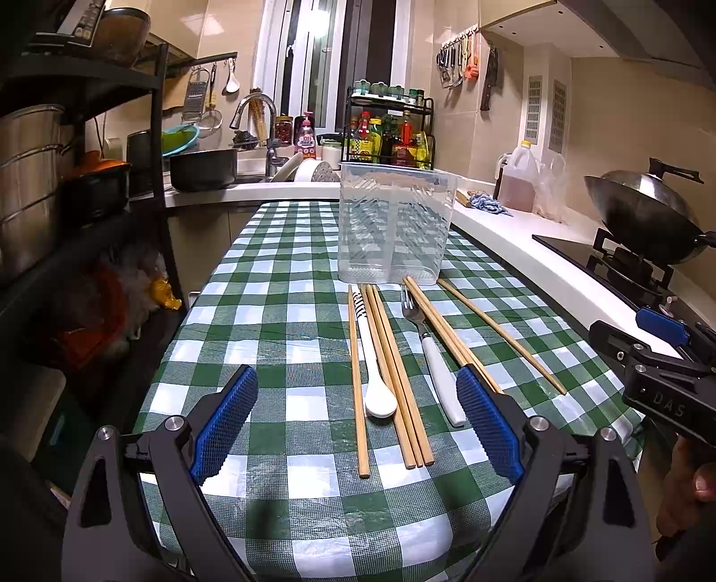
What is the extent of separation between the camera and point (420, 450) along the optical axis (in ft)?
0.520

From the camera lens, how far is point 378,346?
0.821 ft

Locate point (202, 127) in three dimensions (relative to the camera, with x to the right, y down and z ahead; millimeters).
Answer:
(-754, -784, 994)

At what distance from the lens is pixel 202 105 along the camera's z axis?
943 millimetres

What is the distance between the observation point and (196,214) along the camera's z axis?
2.335 ft

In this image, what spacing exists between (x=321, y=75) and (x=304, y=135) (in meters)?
0.398

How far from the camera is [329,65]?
3.441 feet

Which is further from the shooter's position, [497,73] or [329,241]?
[497,73]

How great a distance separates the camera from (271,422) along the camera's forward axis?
0.173m

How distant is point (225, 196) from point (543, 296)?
80.4 centimetres

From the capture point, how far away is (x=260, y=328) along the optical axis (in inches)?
10.39

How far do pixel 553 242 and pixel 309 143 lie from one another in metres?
1.058

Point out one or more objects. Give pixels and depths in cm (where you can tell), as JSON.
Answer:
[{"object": "clear plastic utensil holder", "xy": [396, 226]}, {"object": "dark shelf rack", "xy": [158, 127], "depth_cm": 52.2}, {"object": "white spoon", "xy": [374, 372], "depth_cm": 21.9}, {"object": "white-handled fork", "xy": [432, 363], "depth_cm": 22.8}, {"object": "green checked tablecloth", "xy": [287, 323], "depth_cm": 27.6}]

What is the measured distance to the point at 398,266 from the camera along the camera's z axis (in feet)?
1.184

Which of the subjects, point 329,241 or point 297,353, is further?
point 329,241

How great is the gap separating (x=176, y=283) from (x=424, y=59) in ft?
4.927

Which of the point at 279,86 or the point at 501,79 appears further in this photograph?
the point at 279,86

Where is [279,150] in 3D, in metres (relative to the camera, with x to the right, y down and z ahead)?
(-0.369, -0.648, 1.118)
